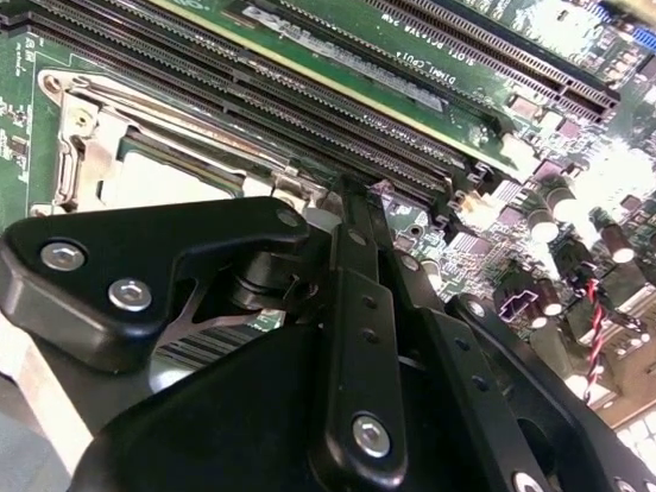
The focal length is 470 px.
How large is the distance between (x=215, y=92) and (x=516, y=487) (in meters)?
0.123

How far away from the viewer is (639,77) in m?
0.125

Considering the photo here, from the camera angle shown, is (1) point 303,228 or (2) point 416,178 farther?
(2) point 416,178

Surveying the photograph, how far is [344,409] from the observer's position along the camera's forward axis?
0.066 meters

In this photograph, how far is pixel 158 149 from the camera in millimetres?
151

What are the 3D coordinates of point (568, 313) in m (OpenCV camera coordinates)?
(0.089, 0.025, 0.175)

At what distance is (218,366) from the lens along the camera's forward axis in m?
0.072

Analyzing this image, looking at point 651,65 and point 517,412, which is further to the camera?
point 651,65

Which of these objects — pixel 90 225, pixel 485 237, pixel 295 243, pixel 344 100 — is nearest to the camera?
pixel 90 225

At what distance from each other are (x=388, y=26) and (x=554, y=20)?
0.042 metres

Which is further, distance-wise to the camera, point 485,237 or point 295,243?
point 485,237

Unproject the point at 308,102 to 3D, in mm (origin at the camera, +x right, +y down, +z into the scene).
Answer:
(-6, -42, 136)

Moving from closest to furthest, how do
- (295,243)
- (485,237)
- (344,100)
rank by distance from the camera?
1. (295,243)
2. (344,100)
3. (485,237)

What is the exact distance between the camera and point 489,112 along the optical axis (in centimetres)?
13.1

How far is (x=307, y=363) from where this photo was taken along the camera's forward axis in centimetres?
8.0

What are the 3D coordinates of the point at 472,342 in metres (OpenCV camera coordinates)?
(0.029, 0.019, 0.094)

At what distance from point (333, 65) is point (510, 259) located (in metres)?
0.092

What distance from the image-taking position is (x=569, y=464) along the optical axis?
8.9cm

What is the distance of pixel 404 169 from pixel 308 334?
78 millimetres

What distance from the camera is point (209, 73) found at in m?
0.133

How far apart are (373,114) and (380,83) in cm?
1.3

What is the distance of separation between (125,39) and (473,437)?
0.437 ft

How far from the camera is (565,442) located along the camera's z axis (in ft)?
0.301
